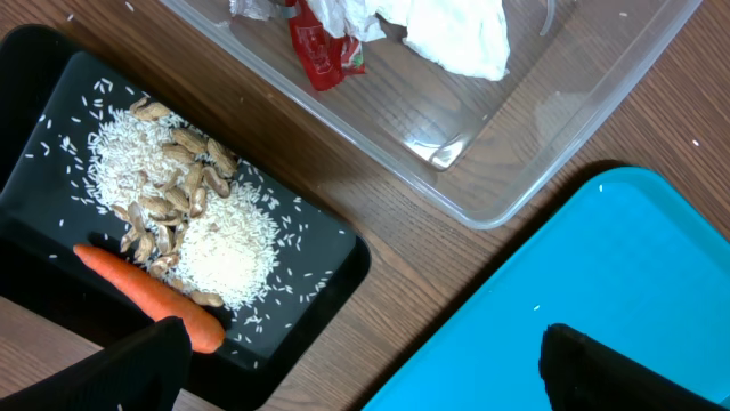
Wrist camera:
How far do I need to slide sideways to line up with the red wrapper? Round it. Write numbers in words.
left by three centimetres
Exercise: find the lateral displacement from the fingertips to the carrot. Round it. Write numbers in words.
left by eighteen centimetres
How far must the fingertips go to be at the black tray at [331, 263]? Round it. Write numbers in words.
twenty-two centimetres
How far forward, along the gripper's axis, is the red wrapper from the tips of the jaws? Round it. Write numbers in words.
eighteen centimetres
Along the direction of approach, how far does the carrot lie ahead of the tips? Round it. Write numbers in words.
sixteen centimetres
